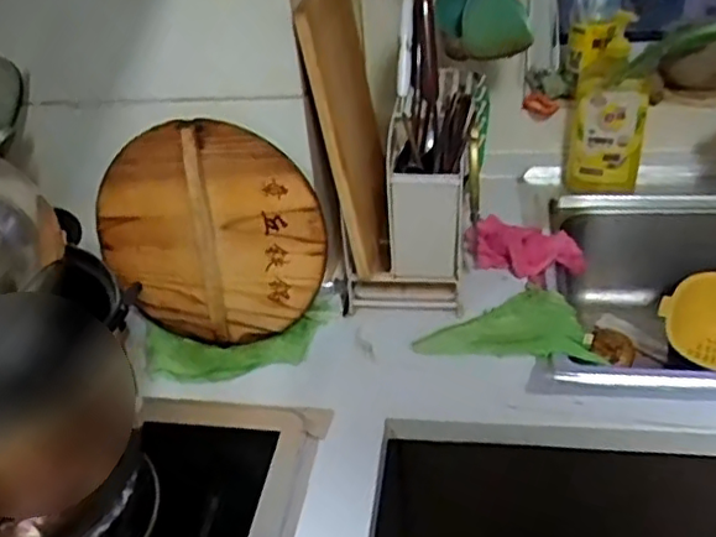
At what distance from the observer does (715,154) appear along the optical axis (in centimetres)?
137.5

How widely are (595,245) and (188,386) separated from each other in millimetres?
666

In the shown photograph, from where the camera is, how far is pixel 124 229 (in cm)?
94.4

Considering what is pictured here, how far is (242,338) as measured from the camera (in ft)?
3.322

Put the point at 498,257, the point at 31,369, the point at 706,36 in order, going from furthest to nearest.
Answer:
the point at 706,36 > the point at 498,257 > the point at 31,369

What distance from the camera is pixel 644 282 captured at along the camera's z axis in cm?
132.1

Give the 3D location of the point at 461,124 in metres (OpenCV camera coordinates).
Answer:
(0.126, -0.176, 0.892)

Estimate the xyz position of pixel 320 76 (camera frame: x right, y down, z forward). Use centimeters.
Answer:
(-4.3, -22.2, 84.5)

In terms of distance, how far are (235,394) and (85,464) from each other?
0.827ft

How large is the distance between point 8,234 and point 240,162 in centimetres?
33.7

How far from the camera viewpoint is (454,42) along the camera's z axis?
43.45 inches

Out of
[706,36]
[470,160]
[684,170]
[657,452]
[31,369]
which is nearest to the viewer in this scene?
[31,369]

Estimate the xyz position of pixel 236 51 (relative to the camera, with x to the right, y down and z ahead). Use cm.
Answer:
(-13.8, -24.6, 82.8)

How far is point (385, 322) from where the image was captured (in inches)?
40.46

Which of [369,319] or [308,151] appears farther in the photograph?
[369,319]

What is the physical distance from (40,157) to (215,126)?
27.2cm

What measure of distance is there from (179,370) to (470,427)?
0.389 metres

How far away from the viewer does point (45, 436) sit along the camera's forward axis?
686 millimetres

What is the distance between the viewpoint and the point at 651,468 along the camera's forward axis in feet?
2.921

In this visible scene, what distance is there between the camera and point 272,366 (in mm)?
967

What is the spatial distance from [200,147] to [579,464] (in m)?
0.609

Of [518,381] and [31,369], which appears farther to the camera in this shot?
[518,381]

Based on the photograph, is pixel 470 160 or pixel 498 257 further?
pixel 498 257
